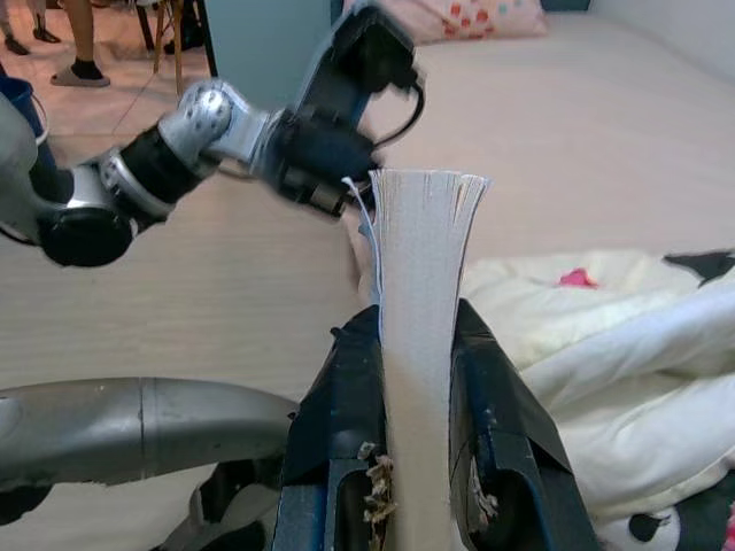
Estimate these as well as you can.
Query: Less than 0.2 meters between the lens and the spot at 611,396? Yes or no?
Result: No
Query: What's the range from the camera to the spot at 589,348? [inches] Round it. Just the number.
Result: 14
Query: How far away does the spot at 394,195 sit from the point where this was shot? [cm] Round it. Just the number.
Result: 10
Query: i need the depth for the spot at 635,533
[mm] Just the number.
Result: 298
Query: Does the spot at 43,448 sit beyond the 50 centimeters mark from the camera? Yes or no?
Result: No
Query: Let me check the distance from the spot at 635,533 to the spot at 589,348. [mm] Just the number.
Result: 121
